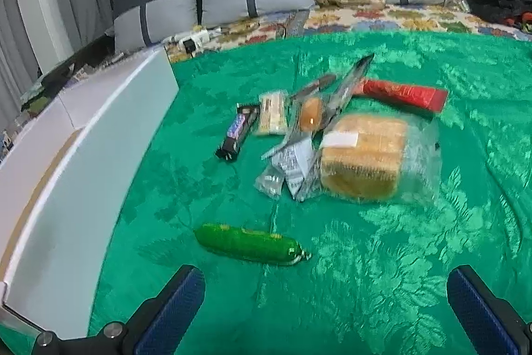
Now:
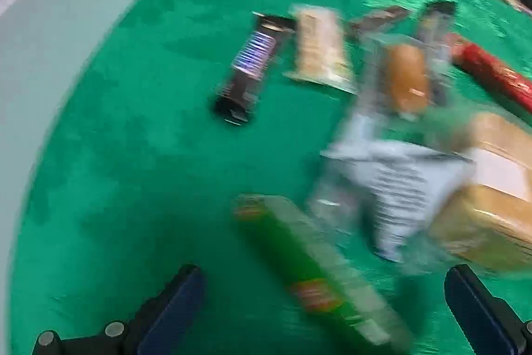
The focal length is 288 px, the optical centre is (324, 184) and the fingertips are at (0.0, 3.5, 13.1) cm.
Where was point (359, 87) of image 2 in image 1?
[288, 129]
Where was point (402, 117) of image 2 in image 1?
[303, 135]
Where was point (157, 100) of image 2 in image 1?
[191, 158]
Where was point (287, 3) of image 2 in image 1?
[258, 94]
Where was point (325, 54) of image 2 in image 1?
[273, 118]
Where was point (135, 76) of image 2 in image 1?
[178, 149]
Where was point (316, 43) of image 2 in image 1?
[269, 113]
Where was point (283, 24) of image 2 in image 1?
[253, 108]
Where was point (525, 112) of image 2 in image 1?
[414, 108]
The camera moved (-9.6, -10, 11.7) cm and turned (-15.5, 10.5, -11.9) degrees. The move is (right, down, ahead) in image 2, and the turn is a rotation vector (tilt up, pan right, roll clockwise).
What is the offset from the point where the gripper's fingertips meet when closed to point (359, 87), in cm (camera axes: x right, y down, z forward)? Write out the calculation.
Match in image 1: (288, 129)
Lens distortion: small
With the camera's turn undone = (288, 129) rotated by (15.5, -10.5, 11.9) degrees = (249, 24)
Disparity in x = 249 - 359 = -110 px
Pixels from centre = 249 - 324 = -75 px
Depth = (focal length * move right - pixels from centre * move ahead) / disparity = (288 * (-9.6) - (-75) * 11.7) / (-110) = (-2764.8 - (-877.5)) / (-110) = -1887.3 / (-110) = 17.2 cm
Right of the camera: about 2.2 cm
Down from the camera: about -6.0 cm
Offset = (right, down, depth) - fingertips = (2.2, -6.0, 17.2) - (0.0, 3.5, 13.1) = (2.2, -9.5, 4.1) cm
Between the fingers? no
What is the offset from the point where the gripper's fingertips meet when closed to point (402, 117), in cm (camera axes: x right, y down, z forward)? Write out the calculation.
Match in image 1: (303, 135)
Lens distortion: small
With the camera's turn undone = (303, 135) rotated by (15.5, -10.5, 11.9) degrees = (265, 37)
Disparity in x = 265 - 402 = -137 px
Pixels from centre = 265 - 324 = -59 px
Depth = (focal length * move right - pixels from centre * move ahead) / disparity = (288 * (-9.6) - (-59) * 11.7) / (-137) = (-2764.8 - (-690.3)) / (-137) = -2074.5 / (-137) = 15.1 cm
Right of the camera: about 4.3 cm
Down from the camera: about -3.7 cm
Offset = (right, down, depth) - fingertips = (4.3, -3.7, 15.1) - (0.0, 3.5, 13.1) = (4.3, -7.2, 2.0) cm
Between the fingers? no
